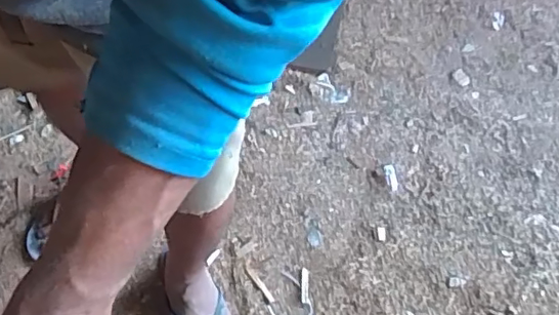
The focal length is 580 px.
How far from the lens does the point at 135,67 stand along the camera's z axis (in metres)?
0.291

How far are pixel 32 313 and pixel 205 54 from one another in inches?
6.57

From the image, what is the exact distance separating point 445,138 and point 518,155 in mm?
156

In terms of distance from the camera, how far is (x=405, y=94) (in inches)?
52.33

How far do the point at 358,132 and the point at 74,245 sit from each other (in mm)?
1016

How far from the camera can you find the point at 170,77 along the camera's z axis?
282 millimetres

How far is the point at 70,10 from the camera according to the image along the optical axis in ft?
1.348

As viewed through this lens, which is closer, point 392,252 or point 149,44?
point 149,44

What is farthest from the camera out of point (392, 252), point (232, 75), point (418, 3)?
point (418, 3)

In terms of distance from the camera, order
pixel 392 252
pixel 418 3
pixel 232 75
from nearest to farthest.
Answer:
pixel 232 75
pixel 392 252
pixel 418 3

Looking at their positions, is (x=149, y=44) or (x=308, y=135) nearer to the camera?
(x=149, y=44)

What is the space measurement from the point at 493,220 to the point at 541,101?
0.334m

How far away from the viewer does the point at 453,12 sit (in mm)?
1434

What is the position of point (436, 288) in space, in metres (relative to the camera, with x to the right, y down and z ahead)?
(0.290, 0.249, 1.121)

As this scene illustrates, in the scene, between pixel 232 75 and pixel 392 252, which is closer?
pixel 232 75

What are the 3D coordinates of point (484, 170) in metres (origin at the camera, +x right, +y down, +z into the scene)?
(0.417, 0.031, 1.261)

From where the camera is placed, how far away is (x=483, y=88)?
1.361 metres

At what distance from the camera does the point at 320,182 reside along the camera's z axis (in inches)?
47.53

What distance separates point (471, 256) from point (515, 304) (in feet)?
0.375

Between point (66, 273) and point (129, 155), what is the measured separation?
74mm

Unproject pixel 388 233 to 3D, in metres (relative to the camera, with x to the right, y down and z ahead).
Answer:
(0.208, 0.151, 1.168)

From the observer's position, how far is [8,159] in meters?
1.136

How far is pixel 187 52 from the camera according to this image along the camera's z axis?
275 mm
